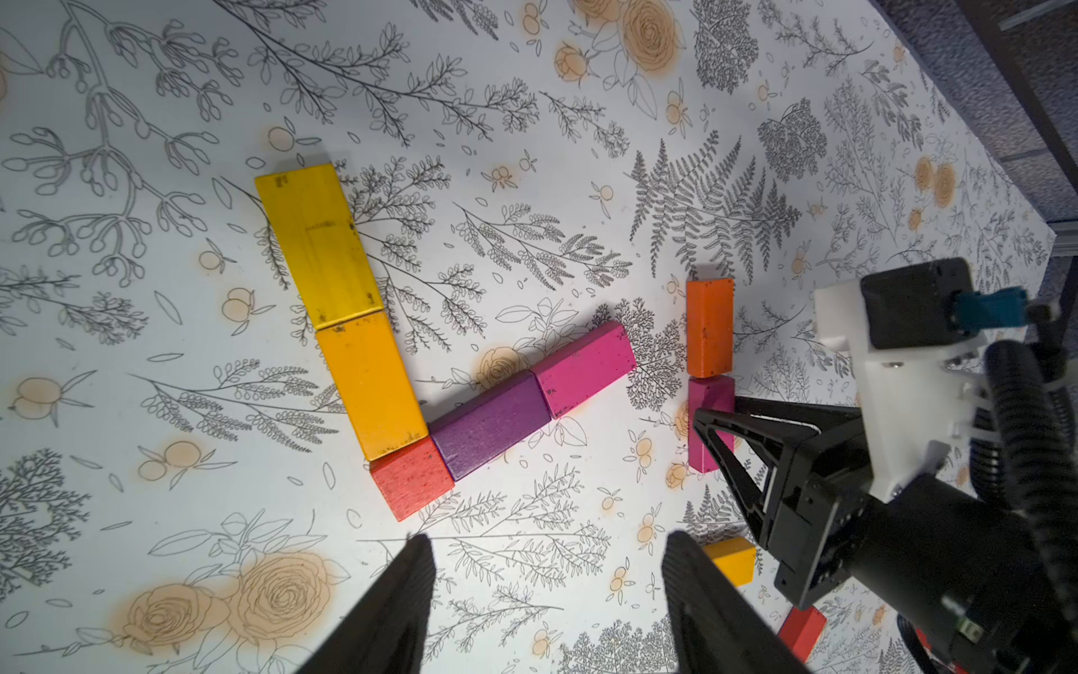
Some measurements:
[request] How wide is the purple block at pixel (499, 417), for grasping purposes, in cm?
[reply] Around 3.1 centimetres across.
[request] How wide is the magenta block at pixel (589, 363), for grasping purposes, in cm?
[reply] Around 3.1 centimetres across.
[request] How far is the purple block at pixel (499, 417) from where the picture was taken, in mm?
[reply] It's roughly 198 millimetres from the lens.
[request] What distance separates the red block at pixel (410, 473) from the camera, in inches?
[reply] Close to 7.2 inches.
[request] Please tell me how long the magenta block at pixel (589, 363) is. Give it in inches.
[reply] My estimate is 2.3 inches.
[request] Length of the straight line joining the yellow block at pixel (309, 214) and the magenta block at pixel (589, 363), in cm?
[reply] Looks like 15.0 centimetres.
